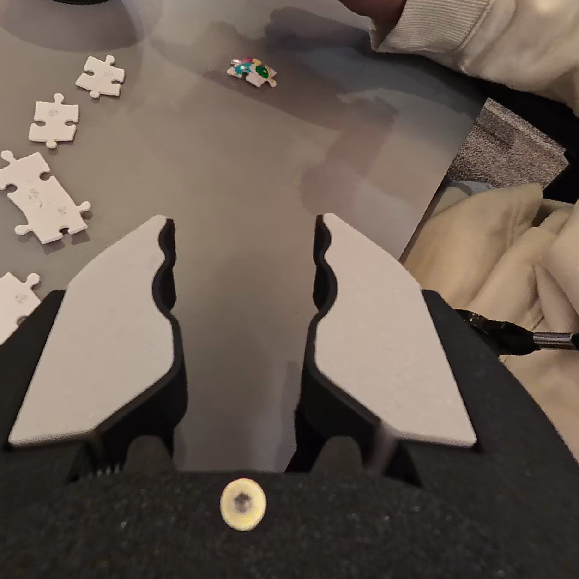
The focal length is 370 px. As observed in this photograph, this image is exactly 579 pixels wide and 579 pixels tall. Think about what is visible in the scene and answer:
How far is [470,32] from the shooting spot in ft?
0.95

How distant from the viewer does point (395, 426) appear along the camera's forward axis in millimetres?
68

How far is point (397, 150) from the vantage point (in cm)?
29.1

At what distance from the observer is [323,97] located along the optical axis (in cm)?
28.7

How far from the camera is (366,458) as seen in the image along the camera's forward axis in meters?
0.07

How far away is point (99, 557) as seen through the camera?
46 millimetres

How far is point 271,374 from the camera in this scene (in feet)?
0.65

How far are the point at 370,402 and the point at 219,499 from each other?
3.1cm

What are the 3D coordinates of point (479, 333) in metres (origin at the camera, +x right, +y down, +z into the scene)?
(0.116, 0.024, 0.252)

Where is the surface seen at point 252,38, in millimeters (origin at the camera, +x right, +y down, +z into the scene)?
(-32, -213, 288)

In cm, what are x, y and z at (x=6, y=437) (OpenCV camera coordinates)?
(-4.6, 2.4, 5.9)

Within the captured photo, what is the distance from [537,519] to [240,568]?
0.136 feet

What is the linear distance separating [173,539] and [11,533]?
0.80 inches

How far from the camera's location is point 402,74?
1.084 ft

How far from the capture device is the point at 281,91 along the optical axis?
0.28 metres
